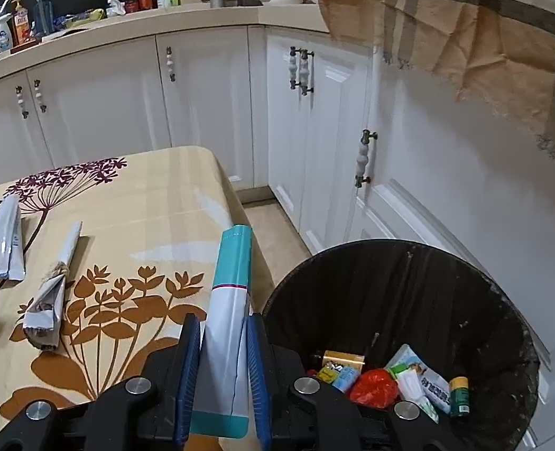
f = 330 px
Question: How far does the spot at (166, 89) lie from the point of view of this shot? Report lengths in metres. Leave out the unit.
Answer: 0.949

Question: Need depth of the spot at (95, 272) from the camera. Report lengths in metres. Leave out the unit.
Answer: 0.202

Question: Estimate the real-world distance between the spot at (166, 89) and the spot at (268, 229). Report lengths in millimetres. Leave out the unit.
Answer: 618

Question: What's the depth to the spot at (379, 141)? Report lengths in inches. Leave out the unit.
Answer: 22.1

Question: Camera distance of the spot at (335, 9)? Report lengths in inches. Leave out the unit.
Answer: 16.3

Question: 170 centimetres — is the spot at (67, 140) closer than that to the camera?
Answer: yes

